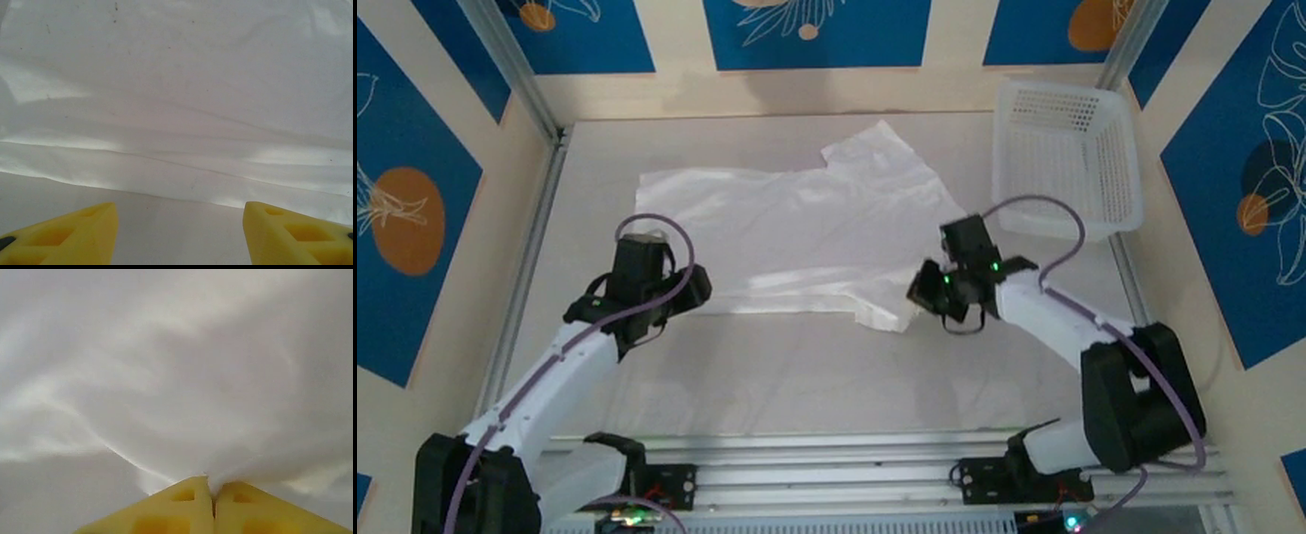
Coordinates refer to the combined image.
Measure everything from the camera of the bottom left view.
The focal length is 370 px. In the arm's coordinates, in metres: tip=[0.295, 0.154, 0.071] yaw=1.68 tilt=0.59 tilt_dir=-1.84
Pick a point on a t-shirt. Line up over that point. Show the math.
T-shirt: at (194, 327)
Where the gripper would land: (296, 417)
Offset right in the picture ≈ -0.047 m
Offset up in the picture ≈ 0.031 m
Picture right, in the arm's axes = (cos(yaw), sin(yaw)) = (cos(1.68), sin(1.68)) = (-0.109, 0.994)
Picture up, in the arm's axes = (-sin(yaw), cos(yaw)) = (-0.994, -0.109)
Move = offset right × picture right + offset up × picture up = -0.047 × (-0.109, 0.994) + 0.031 × (-0.994, -0.109) = (-0.026, -0.050) m
Target = tip + move = (0.295, 0.154) + (-0.026, -0.050) = (0.269, 0.104) m
Length of the move = √((-0.026)² + (-0.050)²) = 0.056 m
Lined up before the move (within 0.02 m)? 0.056 ≥ 0.02, so no
